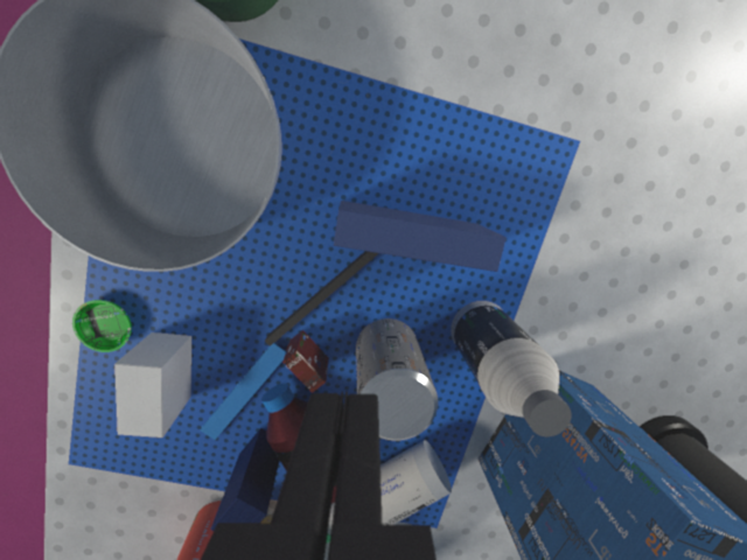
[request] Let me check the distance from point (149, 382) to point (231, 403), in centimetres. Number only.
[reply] 10.1
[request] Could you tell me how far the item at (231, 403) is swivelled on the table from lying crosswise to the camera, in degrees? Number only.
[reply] 50
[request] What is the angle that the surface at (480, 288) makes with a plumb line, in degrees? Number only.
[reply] 90
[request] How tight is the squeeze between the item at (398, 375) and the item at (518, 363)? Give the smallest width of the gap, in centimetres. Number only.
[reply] 3.9
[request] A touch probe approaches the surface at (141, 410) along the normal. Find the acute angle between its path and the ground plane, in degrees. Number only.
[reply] 90
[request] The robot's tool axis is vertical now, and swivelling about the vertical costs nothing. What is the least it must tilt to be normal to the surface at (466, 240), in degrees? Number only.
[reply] 0
